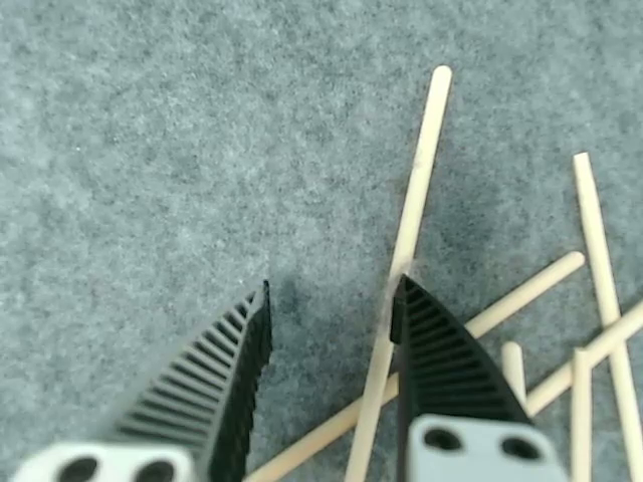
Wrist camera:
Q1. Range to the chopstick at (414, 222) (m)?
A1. The camera is 0.150 m from the chopstick at (414, 222).

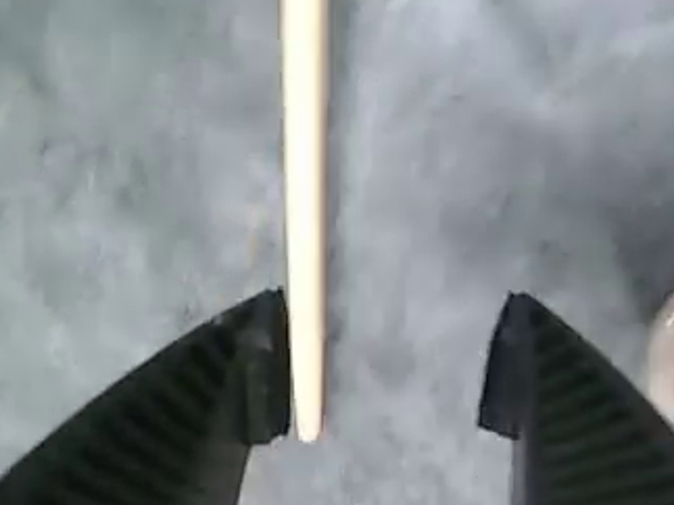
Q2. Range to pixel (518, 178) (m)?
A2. The camera is 0.164 m from pixel (518, 178).

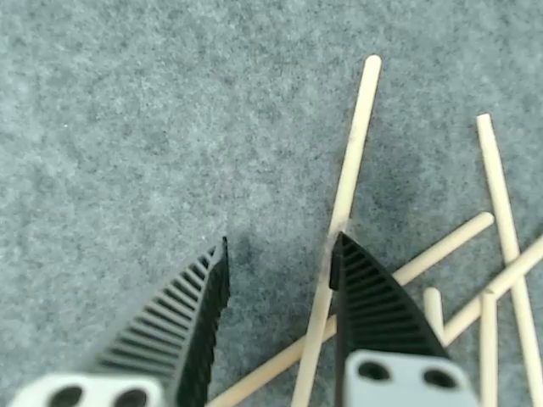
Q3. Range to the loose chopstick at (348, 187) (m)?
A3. The camera is 0.150 m from the loose chopstick at (348, 187).

